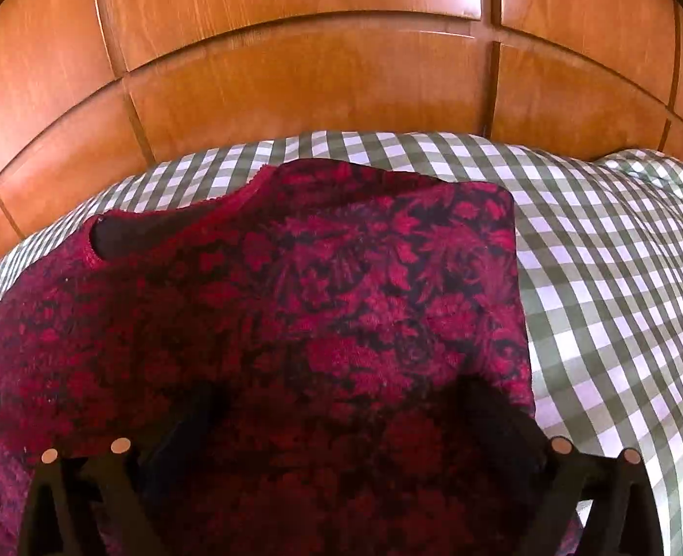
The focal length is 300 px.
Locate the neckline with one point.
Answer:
(155,232)

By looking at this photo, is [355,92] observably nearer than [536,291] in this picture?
No

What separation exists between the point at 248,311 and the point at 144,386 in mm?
60

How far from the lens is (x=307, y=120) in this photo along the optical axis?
0.922 feet

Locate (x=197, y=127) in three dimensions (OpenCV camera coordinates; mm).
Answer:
(-154, -165, 270)

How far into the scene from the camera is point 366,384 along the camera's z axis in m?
0.105

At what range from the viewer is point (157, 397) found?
10.3 cm

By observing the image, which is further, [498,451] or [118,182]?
[118,182]

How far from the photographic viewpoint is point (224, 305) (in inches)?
4.98

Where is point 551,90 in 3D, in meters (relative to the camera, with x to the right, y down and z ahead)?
(0.246, -0.229, 0.239)

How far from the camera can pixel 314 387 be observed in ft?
0.349

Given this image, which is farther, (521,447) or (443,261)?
(443,261)

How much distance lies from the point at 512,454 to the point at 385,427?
0.150 ft

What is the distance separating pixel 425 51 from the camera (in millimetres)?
228

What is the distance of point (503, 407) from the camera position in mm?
79

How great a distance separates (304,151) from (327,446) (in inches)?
9.19

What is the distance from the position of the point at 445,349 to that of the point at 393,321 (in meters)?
0.023

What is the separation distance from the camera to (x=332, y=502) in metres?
0.076
